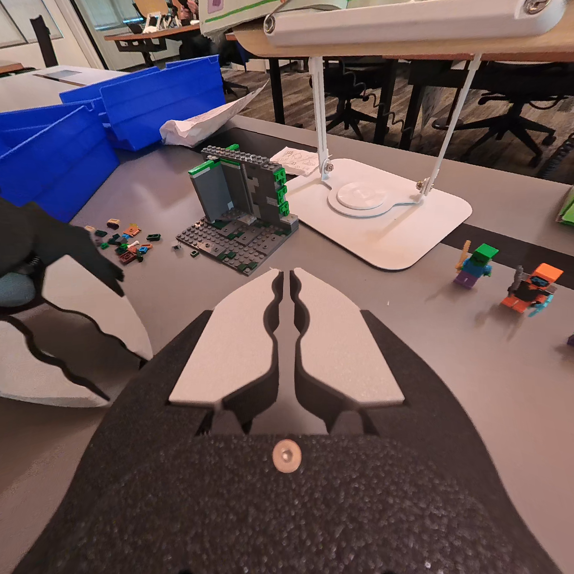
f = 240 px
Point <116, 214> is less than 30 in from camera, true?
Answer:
yes
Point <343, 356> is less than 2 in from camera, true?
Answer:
no
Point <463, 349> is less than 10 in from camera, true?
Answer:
yes
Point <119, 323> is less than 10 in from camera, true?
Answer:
yes
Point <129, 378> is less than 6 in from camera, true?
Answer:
no
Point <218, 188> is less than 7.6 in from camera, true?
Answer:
no
